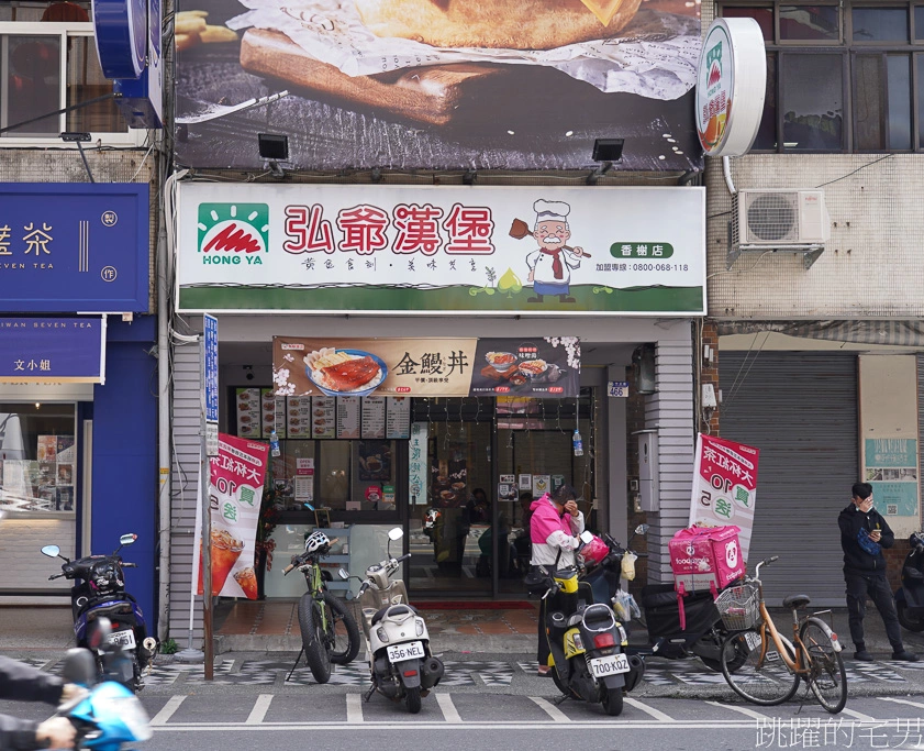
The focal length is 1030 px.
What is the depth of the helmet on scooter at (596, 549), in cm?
1003.1
